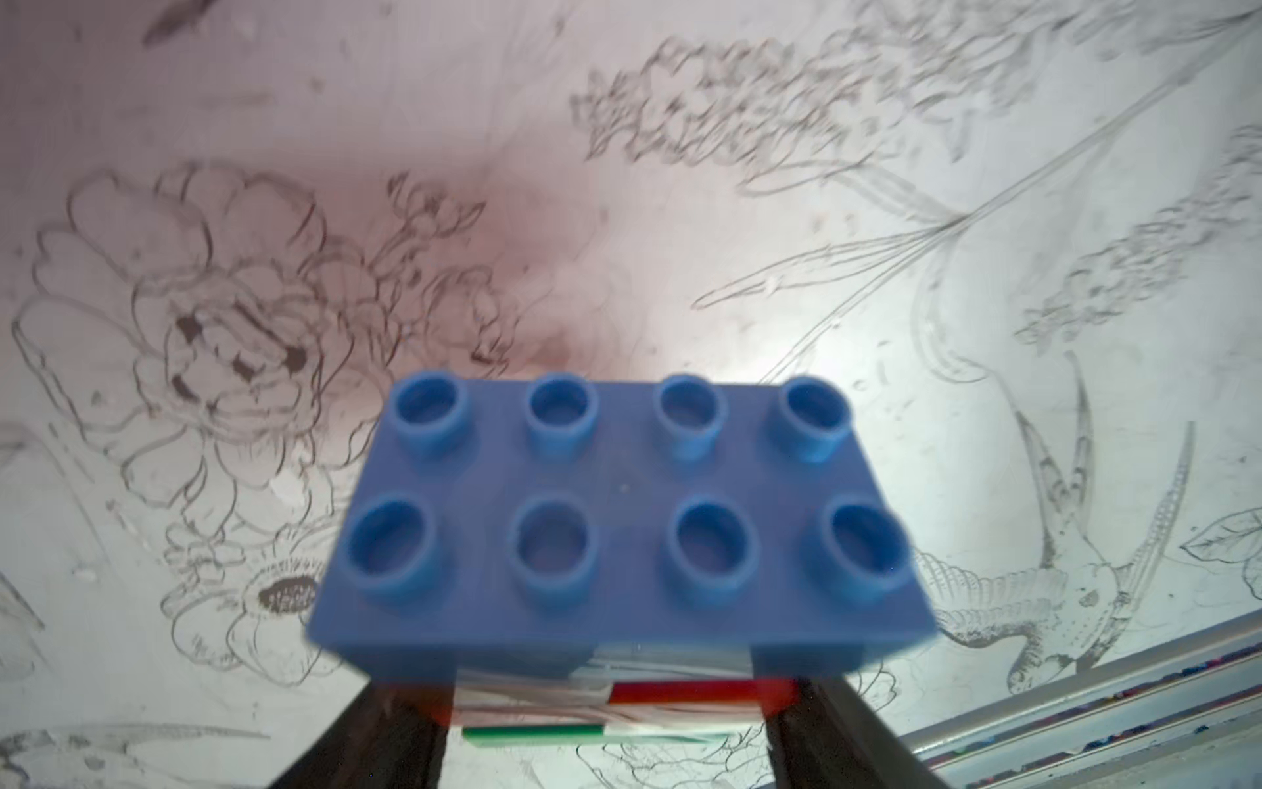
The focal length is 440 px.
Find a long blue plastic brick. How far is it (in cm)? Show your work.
Position in the image: (480, 521)
Opposite edges: (344, 526), (900, 526)
Size in pixels = 900 - 344 = 556 px
Actual size ≈ 6.0 cm
Depth = focal length × actual size / size in pixels = 440 × 6.0 / 556 = 4.7 cm
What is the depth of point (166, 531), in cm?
15.0
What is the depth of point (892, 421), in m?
0.152
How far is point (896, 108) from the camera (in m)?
0.120
